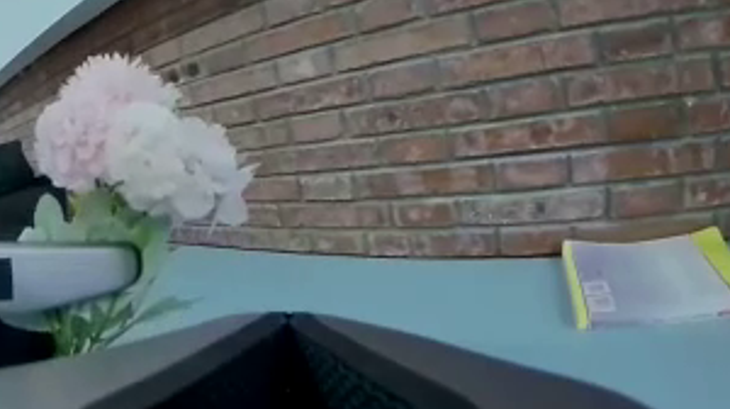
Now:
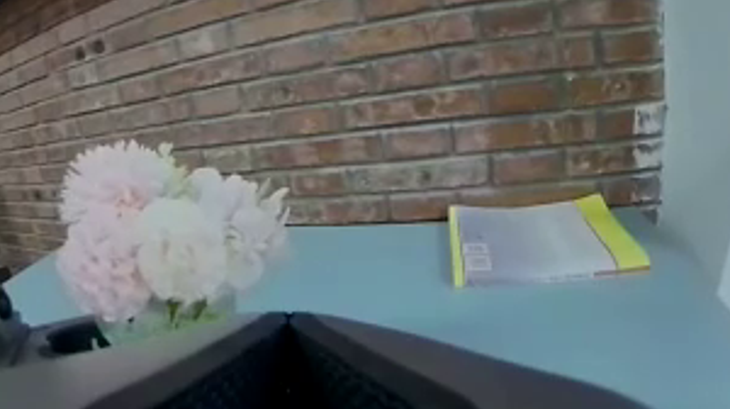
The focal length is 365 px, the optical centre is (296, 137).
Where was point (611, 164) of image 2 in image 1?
[728, 194]
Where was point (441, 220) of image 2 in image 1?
[554, 255]
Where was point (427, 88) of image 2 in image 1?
[544, 115]
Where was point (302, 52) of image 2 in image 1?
[411, 77]
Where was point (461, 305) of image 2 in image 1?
[581, 347]
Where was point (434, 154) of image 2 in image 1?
[549, 185]
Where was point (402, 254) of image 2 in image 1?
[513, 290]
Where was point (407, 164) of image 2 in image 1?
[520, 195]
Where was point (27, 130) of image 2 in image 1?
hidden
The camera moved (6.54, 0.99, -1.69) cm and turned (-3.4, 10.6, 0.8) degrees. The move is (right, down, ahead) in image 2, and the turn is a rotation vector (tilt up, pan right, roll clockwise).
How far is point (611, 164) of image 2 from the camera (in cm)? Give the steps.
Match in image 1: (728, 194)
Lens distortion: too large to triangulate
Depth: about 48.8 cm
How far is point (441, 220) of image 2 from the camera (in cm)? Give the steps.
Match in image 1: (554, 255)
Lens distortion: too large to triangulate
Depth: about 61.1 cm
